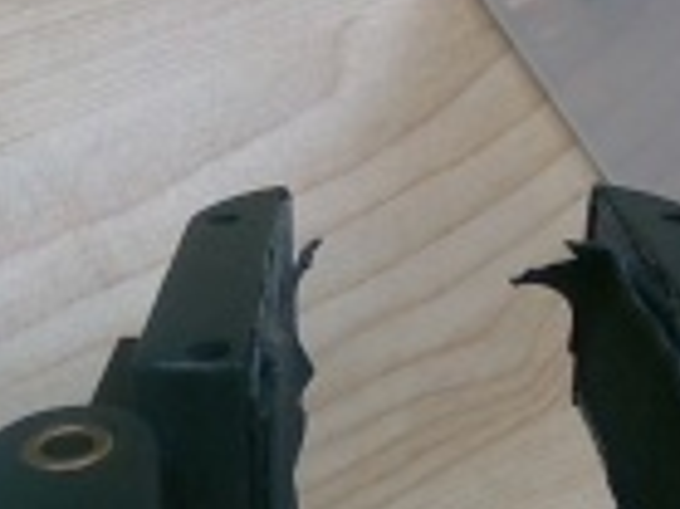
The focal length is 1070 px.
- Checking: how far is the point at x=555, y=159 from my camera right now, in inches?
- 8.3 inches
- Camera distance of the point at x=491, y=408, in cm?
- 18.6 centimetres
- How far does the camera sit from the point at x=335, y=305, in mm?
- 187 millimetres
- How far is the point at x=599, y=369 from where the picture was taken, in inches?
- 4.1 inches
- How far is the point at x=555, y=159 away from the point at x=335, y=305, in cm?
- 5.6 centimetres
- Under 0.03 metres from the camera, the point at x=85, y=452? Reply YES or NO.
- NO
